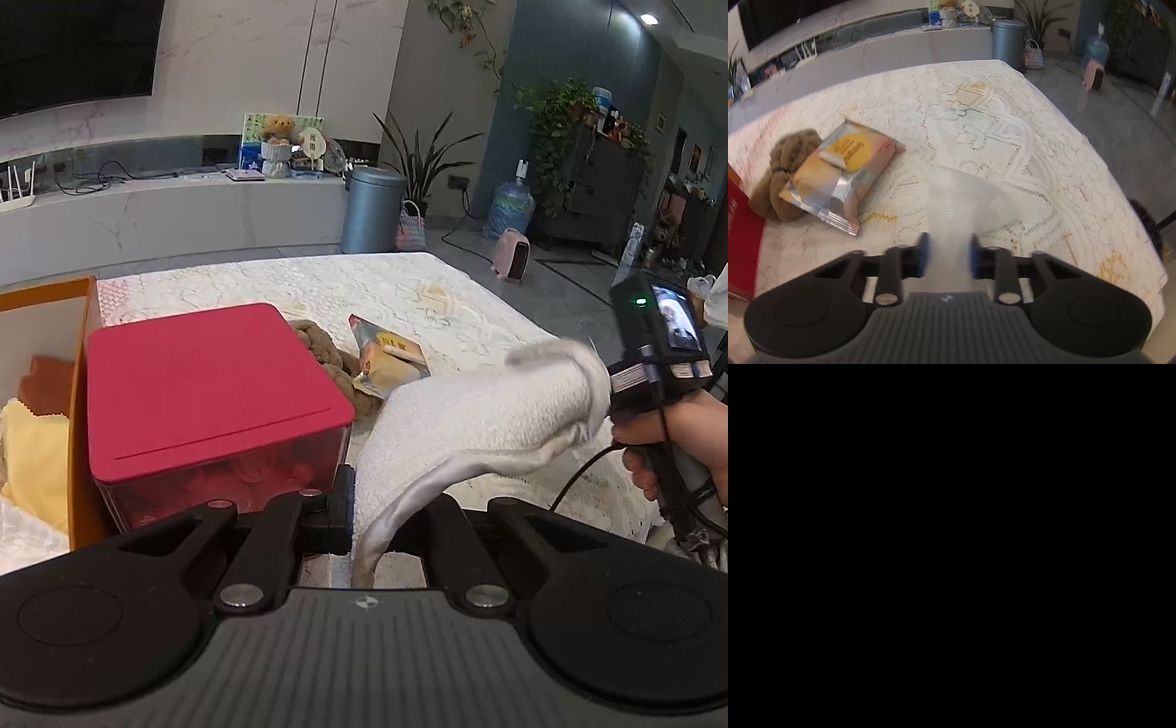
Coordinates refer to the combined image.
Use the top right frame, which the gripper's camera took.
From where the picture was taken, pixel (799, 162) is about 18.1 cm away.
In the real scene, pixel (865, 176) and the foil snack packet at (845, 173) are separated by 1.9 cm, point to point.
The distance from pixel (1116, 88) to the brown yarn skein at (784, 179) is 221.8 cm.
Of pixel (865, 176) and pixel (1116, 88), the one sitting further away is pixel (1116, 88).
